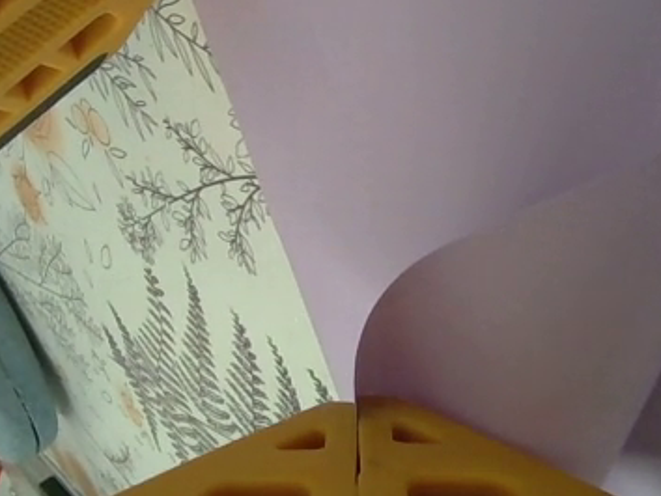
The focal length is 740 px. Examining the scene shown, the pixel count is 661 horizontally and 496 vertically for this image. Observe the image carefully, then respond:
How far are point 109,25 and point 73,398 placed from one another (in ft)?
0.820

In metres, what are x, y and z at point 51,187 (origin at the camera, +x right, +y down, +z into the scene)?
(-0.084, -0.019, 0.224)

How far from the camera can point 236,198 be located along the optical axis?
139mm

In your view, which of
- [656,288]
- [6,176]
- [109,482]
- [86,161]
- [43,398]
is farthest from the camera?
[109,482]

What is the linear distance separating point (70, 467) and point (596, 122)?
40.7 centimetres

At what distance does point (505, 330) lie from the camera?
82mm

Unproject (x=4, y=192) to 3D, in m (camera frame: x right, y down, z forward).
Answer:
(-0.118, -0.020, 0.270)

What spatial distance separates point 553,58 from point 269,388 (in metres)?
0.112

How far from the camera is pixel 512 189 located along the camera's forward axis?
86 mm

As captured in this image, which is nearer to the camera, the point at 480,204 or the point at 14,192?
the point at 480,204

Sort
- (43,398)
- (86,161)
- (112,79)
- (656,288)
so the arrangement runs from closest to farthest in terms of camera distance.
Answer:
(656,288)
(112,79)
(86,161)
(43,398)

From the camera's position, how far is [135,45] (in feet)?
0.468

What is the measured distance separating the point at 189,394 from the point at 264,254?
0.276ft

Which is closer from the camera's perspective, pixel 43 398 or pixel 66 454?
pixel 43 398

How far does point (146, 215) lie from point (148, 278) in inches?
0.96

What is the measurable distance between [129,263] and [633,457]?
0.144 metres

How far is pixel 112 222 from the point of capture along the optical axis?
196 millimetres

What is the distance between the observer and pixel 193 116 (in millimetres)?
138

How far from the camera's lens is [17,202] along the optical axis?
0.261 m

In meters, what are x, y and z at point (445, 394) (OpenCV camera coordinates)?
(0.013, 0.017, 0.087)

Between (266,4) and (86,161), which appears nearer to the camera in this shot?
(266,4)

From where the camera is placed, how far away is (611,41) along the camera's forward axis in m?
0.068

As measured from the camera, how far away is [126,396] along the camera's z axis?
0.265 meters
